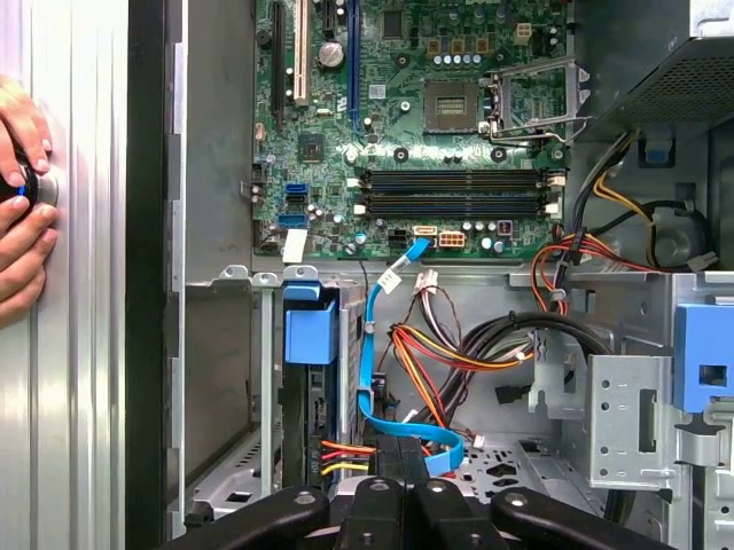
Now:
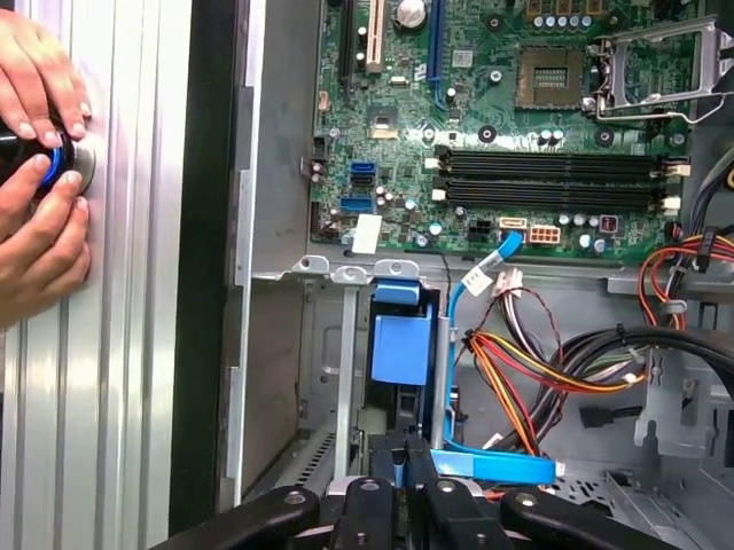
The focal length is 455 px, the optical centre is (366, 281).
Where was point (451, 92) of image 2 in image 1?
[367, 121]
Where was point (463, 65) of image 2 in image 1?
[378, 97]
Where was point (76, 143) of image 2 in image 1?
[40, 176]
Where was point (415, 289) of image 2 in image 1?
[316, 288]
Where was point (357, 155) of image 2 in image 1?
[291, 177]
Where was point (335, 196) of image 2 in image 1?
[274, 214]
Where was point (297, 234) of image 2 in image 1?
[240, 248]
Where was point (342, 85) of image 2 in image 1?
[275, 117]
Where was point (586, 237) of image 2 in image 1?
[487, 240]
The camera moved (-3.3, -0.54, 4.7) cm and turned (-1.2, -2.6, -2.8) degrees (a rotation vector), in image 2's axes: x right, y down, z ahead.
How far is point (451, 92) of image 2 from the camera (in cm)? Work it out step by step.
In image 1: (367, 121)
Lens distortion: small
Corrected for the turn = (367, 121) rotated by (1.2, 2.6, 2.8) degrees = (396, 111)
Shift in x = 396 - 451 = -55 px
Pixels from centre = 396 - 366 = 30 px
Depth = (focal length · move right - pixels from centre · move ahead) / shift = (455 · (-3.3) - 30 · 4.7) / (-55) = (-1501.5 - 141) / (-55) = -1642.5 / (-55) = 29.9 cm
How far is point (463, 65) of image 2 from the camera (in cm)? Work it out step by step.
In image 1: (378, 97)
Lens distortion: small
Corrected for the turn = (378, 97) rotated by (1.2, 2.6, 2.8) degrees = (408, 87)
Shift in x = 408 - 463 = -55 px
Pixels from centre = 408 - 366 = 42 px
Depth = (focal length · move right - pixels from centre · move ahead) / shift = (455 · (-3.3) - 42 · 4.7) / (-55) = (-1501.5 - 197.4) / (-55) = -1698.9 / (-55) = 30.9 cm
